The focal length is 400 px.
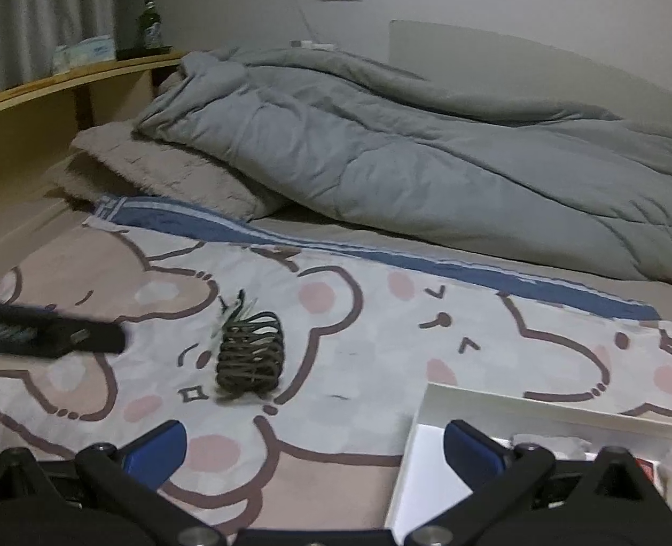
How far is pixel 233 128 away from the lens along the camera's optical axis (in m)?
0.644

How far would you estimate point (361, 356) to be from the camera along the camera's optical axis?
399mm

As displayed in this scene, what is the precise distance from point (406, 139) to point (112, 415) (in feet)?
2.159

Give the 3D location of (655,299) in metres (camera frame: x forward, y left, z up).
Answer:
(0.514, -0.544, -0.023)

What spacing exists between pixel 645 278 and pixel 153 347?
795 millimetres

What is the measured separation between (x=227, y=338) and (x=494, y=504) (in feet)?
1.132

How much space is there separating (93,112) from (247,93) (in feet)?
2.088

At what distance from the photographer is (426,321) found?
43.2 centimetres

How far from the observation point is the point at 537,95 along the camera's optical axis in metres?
0.923

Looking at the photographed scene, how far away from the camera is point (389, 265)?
1.615ft

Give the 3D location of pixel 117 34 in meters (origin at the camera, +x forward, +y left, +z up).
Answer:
(1.077, 0.751, 0.883)

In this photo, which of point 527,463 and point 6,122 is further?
point 6,122

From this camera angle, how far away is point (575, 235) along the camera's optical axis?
1.900ft

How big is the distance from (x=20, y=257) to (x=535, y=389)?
0.811 m

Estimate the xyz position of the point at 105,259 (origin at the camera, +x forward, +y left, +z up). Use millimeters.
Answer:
(534, 348, 30)

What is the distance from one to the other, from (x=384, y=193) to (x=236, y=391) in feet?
1.371

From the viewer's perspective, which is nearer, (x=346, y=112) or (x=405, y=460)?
(x=405, y=460)

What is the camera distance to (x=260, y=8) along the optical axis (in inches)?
40.70

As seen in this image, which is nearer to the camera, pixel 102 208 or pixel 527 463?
pixel 527 463

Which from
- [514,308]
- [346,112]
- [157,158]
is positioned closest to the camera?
[514,308]

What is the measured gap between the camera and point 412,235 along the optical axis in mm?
661

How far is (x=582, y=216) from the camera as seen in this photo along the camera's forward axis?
583 mm

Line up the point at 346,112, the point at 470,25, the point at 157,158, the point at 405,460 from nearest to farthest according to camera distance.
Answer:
the point at 405,460
the point at 157,158
the point at 346,112
the point at 470,25
